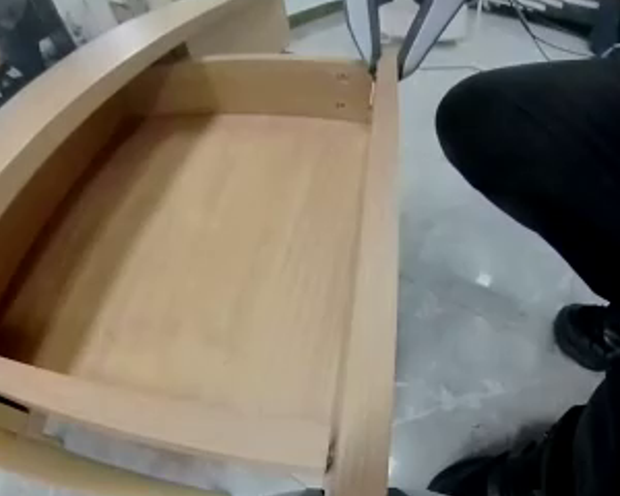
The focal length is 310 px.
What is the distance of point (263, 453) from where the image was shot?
0.096 meters

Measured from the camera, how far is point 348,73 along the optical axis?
283 millimetres

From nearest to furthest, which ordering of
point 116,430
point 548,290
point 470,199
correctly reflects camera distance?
point 116,430 → point 548,290 → point 470,199

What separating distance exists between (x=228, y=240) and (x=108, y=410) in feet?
0.416

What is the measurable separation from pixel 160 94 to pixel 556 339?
2.290 ft

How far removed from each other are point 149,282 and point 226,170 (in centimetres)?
11.4

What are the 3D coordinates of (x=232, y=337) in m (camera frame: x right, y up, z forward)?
(-0.043, -0.047, 0.163)

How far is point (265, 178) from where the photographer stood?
251mm

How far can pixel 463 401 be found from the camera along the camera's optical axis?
41.9 cm

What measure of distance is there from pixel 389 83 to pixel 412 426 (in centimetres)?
44.9

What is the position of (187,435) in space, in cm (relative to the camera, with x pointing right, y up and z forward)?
(-5.0, -6.9, 10.2)

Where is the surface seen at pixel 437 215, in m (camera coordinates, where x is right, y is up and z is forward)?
(0.285, 0.082, 0.689)

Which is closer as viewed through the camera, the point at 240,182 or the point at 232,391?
the point at 232,391

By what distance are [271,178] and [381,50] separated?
15.6 centimetres

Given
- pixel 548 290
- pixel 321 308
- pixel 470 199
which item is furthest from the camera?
pixel 470 199

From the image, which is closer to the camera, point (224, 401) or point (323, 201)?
point (224, 401)

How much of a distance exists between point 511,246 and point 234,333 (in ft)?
2.146

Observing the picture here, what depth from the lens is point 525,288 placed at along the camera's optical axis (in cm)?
53.8

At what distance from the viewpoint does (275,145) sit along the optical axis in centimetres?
28.1

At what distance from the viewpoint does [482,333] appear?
0.492 meters

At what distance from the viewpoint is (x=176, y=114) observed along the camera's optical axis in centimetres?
32.9

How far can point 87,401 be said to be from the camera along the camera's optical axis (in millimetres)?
111

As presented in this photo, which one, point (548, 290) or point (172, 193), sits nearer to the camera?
point (172, 193)
